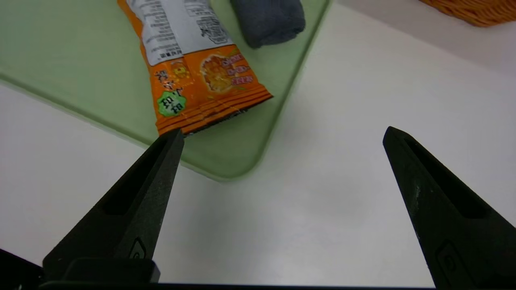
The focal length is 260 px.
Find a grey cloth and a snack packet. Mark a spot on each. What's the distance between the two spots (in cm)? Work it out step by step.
Grey cloth: pixel (271, 18), depth ≈ 22.9 cm
Snack packet: pixel (207, 88), depth ≈ 22.6 cm
Difference across the image ≈ 8.3 cm
Depth difference = 22.9 - 22.6 = 0.3 cm
Total distance = sqrt(difference across the image^2 + depth difference^2) = sqrt(8.3^2 + 0.3^2) = 8.3 cm
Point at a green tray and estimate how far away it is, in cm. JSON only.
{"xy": [72, 59], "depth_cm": 26.2}
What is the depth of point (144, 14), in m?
0.210
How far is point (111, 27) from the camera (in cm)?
26.7
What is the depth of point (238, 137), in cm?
26.0
